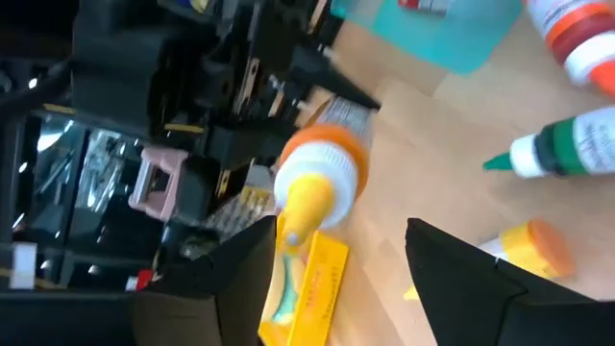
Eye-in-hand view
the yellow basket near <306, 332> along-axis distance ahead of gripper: 16.5 cm
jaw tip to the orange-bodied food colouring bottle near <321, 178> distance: 2.2 cm
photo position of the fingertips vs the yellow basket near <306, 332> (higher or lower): higher
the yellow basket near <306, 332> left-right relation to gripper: left
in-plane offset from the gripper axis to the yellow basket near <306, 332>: left: 1.6 cm; down: 22.2 cm
